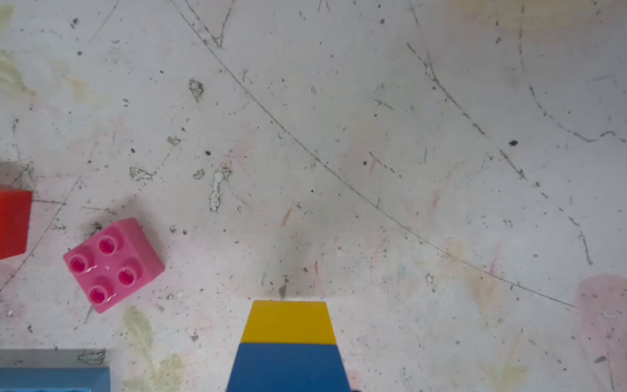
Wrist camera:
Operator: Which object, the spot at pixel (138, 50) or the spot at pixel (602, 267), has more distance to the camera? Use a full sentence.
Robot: Of the pair the spot at pixel (138, 50) and the spot at pixel (602, 267), the one farther out is the spot at pixel (602, 267).
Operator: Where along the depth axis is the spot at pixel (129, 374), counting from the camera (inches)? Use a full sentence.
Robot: From the viewpoint of this photo, the spot at pixel (129, 374) is 6.7 inches away.
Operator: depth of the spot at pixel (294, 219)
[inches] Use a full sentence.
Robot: Seen from the camera, the spot at pixel (294, 219) lies at a depth of 7.0 inches.
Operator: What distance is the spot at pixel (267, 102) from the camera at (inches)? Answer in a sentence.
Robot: The distance from the camera to the spot at pixel (267, 102) comes out to 6.9 inches.
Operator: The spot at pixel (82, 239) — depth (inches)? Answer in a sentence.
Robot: The distance from the camera to the spot at pixel (82, 239) comes out to 6.5 inches.
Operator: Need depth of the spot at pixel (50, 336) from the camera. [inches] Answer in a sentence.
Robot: The distance from the camera to the spot at pixel (50, 336) comes out to 6.5 inches.
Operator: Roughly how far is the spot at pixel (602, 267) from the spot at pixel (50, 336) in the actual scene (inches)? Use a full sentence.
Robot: The direct distance between the spot at pixel (602, 267) and the spot at pixel (50, 336) works out to 12.1 inches.
